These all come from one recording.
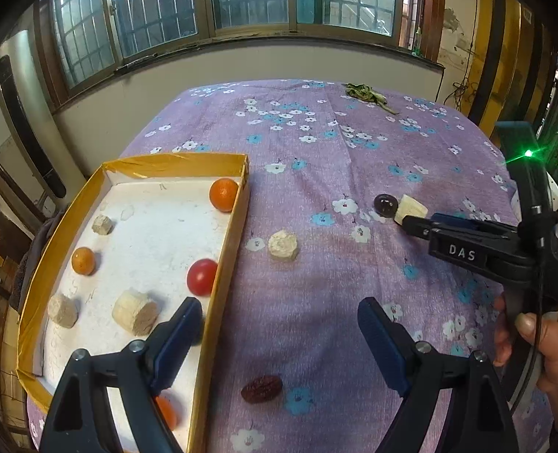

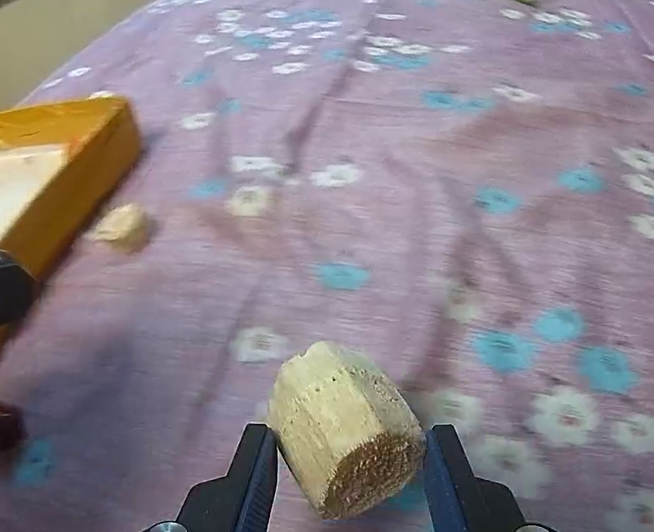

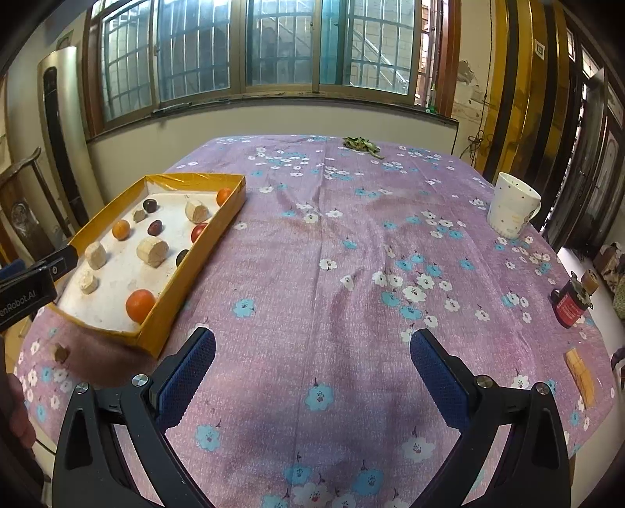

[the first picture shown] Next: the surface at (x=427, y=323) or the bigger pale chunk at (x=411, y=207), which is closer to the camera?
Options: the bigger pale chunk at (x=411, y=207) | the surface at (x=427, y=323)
the surface at (x=427, y=323)
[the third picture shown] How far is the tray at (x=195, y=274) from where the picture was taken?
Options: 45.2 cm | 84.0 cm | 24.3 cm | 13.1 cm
24.3 cm
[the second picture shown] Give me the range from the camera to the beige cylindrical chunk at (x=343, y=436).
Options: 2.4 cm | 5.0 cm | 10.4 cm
10.4 cm
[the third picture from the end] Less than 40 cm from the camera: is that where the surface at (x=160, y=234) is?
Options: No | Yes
Yes
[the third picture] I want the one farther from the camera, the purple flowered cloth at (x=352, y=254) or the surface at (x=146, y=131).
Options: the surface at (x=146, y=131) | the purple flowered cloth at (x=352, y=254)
the surface at (x=146, y=131)
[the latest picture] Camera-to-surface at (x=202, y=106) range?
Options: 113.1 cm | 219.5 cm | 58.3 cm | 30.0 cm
113.1 cm
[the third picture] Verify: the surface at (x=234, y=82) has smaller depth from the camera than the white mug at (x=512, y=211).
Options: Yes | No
No
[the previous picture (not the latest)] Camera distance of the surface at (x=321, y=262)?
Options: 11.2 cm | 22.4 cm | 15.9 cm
22.4 cm
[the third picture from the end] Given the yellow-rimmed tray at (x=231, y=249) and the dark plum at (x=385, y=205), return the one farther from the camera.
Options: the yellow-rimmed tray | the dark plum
the dark plum
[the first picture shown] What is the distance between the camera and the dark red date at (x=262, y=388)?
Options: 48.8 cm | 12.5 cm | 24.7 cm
12.5 cm
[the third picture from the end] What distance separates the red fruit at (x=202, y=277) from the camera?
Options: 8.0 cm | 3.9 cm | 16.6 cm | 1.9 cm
16.6 cm
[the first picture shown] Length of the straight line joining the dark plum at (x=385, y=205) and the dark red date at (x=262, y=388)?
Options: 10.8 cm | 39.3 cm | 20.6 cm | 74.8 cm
20.6 cm
